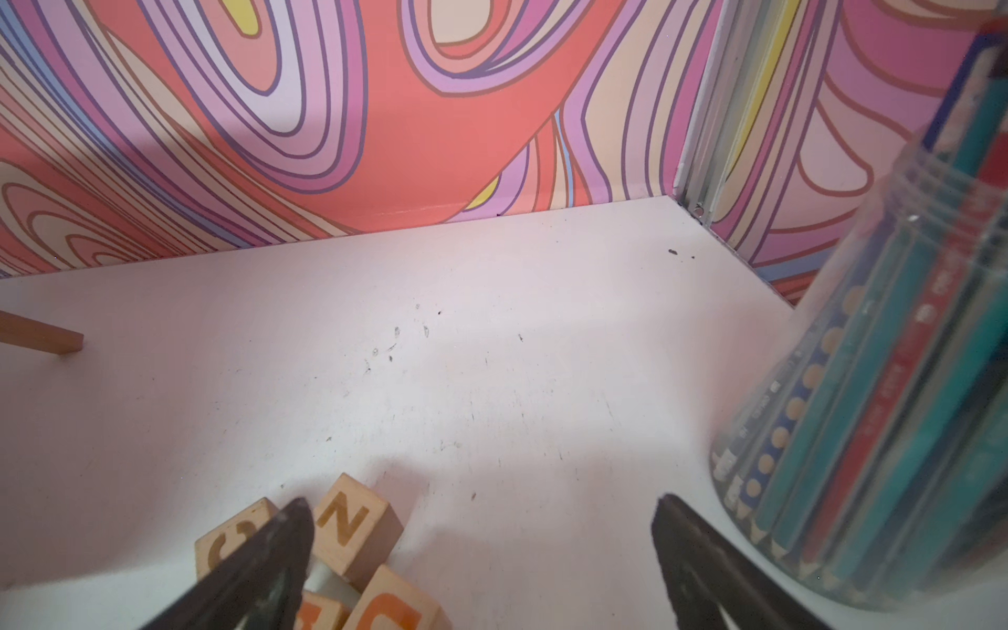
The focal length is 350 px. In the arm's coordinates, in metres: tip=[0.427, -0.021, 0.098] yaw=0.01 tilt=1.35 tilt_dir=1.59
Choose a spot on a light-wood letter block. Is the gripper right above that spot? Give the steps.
Light-wood letter block: pixel (229, 534)
Where the gripper would land: (502, 613)
Error right in the picture ~ -0.120 m
Error up in the picture ~ 0.021 m
Picture right, in the arm's axes = (cos(yaw), sin(yaw)) = (cos(0.01), sin(0.01)) = (1.000, 0.010)
Picture up, in the arm's axes = (-sin(yaw), cos(yaw)) = (-0.010, 1.000)
Move = error right * picture right + error up * picture up = -0.120 * (1.000, 0.010) + 0.021 * (-0.010, 1.000) = (-0.120, 0.020) m
Goal = tip + move = (0.427, -0.021) + (-0.120, 0.020) = (0.307, -0.001) m
Distance to move = sqrt((-0.120)**2 + 0.020**2) = 0.122 m
Lined up (within 0.02 m)? 0.122 >= 0.02, so no
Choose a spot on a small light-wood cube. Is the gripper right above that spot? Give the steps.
Small light-wood cube: pixel (358, 528)
Where the gripper would land: (502, 613)
Error right in the picture ~ -0.061 m
Error up in the picture ~ 0.022 m
Picture right, in the arm's axes = (cos(yaw), sin(yaw)) = (cos(0.01), sin(0.01)) = (1.000, 0.010)
Picture up, in the arm's axes = (-sin(yaw), cos(yaw)) = (-0.010, 1.000)
Move = error right * picture right + error up * picture up = -0.061 * (1.000, 0.010) + 0.022 * (-0.010, 1.000) = (-0.061, 0.021) m
Goal = tip + move = (0.427, -0.021) + (-0.061, 0.021) = (0.366, 0.000) m
Distance to move = sqrt((-0.061)**2 + 0.021**2) = 0.065 m
Lined up (within 0.02 m)? 0.065 >= 0.02, so no
